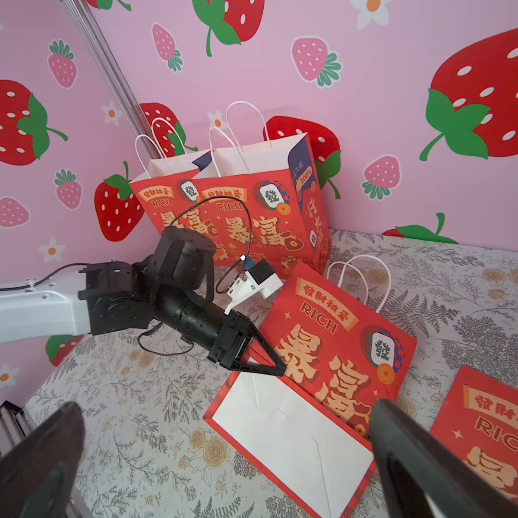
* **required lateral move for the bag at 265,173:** right
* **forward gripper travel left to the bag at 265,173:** 431 mm
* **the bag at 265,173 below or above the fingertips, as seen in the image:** above
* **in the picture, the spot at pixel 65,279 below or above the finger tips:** above
